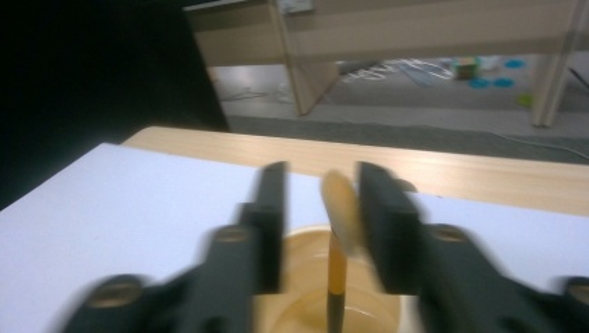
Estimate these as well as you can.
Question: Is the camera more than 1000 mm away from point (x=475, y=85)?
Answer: Yep.

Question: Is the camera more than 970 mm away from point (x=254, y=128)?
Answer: Yep.

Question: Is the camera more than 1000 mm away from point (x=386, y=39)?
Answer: Yep.

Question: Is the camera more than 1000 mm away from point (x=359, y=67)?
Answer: Yep.

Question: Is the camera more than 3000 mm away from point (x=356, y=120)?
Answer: Nope.

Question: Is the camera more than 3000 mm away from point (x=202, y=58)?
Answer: Nope.

